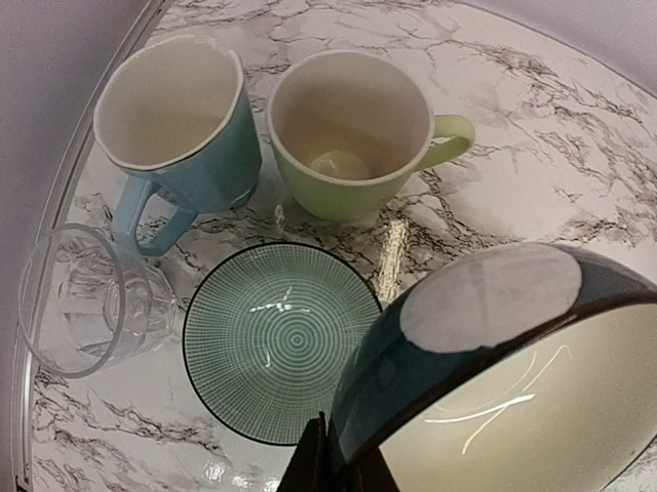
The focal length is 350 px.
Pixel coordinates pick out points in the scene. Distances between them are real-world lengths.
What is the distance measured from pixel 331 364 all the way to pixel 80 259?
0.716 ft

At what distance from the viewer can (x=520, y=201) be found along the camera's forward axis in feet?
0.856

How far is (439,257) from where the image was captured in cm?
24.9

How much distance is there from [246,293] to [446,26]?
323mm

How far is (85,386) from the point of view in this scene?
0.218 m

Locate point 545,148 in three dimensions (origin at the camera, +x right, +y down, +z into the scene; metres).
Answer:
(0.196, -0.098, 0.273)

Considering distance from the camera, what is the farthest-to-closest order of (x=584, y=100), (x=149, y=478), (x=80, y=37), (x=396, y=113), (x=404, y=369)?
(x=584, y=100) > (x=80, y=37) > (x=149, y=478) > (x=396, y=113) > (x=404, y=369)

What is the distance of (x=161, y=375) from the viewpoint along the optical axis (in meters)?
0.224

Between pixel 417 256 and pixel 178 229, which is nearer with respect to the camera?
pixel 178 229

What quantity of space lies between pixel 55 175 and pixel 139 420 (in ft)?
0.778

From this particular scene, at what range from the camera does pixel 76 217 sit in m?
0.243

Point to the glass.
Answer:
(86,296)

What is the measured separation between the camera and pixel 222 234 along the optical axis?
0.802ft

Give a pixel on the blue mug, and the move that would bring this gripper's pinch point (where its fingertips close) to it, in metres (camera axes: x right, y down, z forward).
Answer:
(181, 129), offset (-0.106, -0.138, 0.119)

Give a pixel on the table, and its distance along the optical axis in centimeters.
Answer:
[535, 133], 27.5 centimeters

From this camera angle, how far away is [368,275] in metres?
0.244

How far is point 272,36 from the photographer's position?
0.281 meters

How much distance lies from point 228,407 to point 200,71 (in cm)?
18.9

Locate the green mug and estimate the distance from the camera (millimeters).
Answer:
(348, 133), 225 millimeters

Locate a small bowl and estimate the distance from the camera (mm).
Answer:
(279, 339), 222 mm

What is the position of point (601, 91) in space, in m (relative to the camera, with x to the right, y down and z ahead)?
(0.314, -0.191, 0.295)

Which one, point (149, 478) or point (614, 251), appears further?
point (614, 251)
